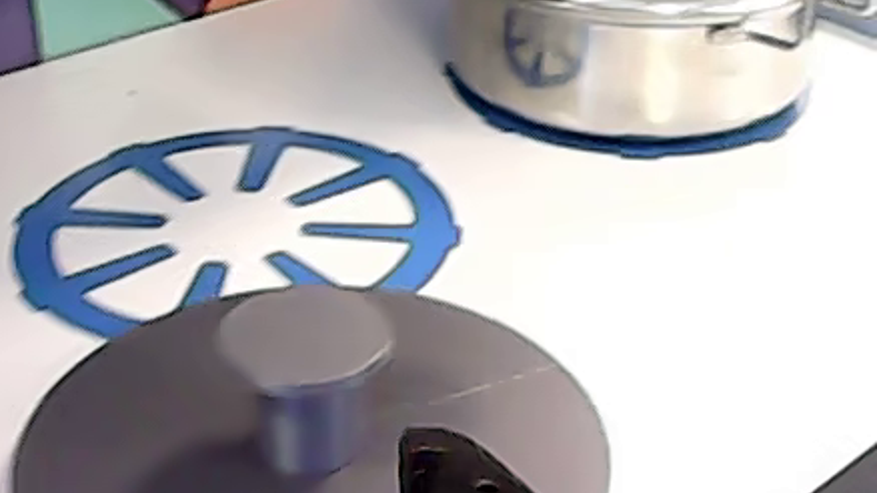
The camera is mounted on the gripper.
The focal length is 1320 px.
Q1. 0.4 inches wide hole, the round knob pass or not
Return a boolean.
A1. false

